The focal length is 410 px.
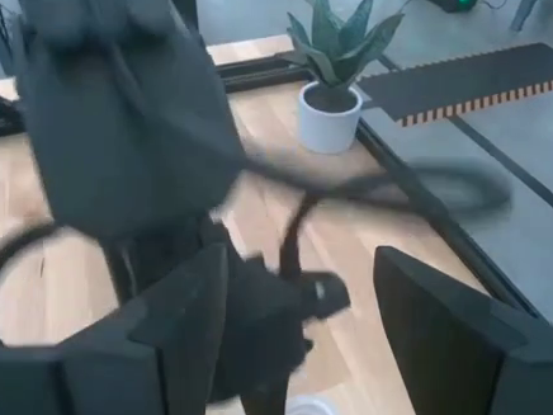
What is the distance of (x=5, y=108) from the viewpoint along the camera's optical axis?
630 millimetres

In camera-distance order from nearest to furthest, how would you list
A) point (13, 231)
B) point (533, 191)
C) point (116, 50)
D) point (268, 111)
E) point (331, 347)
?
point (116, 50)
point (331, 347)
point (13, 231)
point (268, 111)
point (533, 191)

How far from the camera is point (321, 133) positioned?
24.54 inches

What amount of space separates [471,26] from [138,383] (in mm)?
3702

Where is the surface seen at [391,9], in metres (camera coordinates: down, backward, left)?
(-1.601, -3.319, -0.928)

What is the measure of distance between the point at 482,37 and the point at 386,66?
3.016 ft

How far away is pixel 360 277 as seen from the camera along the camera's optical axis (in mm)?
493

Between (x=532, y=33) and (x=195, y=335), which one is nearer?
(x=195, y=335)

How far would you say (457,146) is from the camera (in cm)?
210.9

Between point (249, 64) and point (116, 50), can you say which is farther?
point (249, 64)

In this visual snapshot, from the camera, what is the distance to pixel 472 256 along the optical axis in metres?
0.501

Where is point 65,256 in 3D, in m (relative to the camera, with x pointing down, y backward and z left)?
(0.060, -0.497, 0.258)

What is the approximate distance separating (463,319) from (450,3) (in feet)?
12.616

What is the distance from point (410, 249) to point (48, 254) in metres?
0.448

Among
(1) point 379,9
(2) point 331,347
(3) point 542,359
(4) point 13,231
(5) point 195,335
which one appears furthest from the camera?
(1) point 379,9

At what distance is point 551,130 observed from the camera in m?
2.230

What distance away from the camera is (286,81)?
0.789 m

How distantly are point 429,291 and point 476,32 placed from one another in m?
3.551

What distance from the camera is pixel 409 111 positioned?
231.1 cm

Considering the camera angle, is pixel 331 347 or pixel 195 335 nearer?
pixel 195 335

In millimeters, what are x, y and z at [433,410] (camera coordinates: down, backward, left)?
(39, -80, -30)

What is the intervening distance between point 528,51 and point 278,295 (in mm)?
3383

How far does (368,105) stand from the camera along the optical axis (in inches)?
92.03
